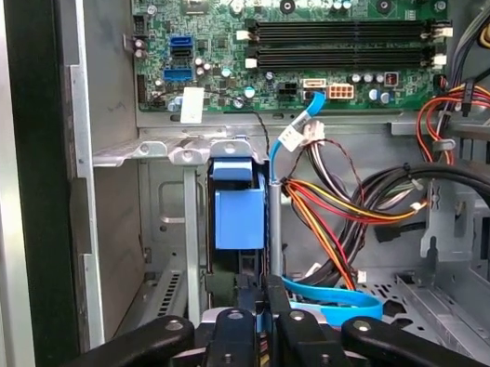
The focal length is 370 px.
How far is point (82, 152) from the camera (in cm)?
14.6
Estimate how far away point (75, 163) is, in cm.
14.6
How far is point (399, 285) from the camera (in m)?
0.309
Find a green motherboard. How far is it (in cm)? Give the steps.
Position in the image: (260, 13)
Opposite edges: (134, 16), (446, 16)
Span in the image = 446 − 134 = 312 px
Physical span ≈ 24.1 cm
Depth = focal length × physical span / span in the image = 370 × 24.1 / 312 = 28.6 cm
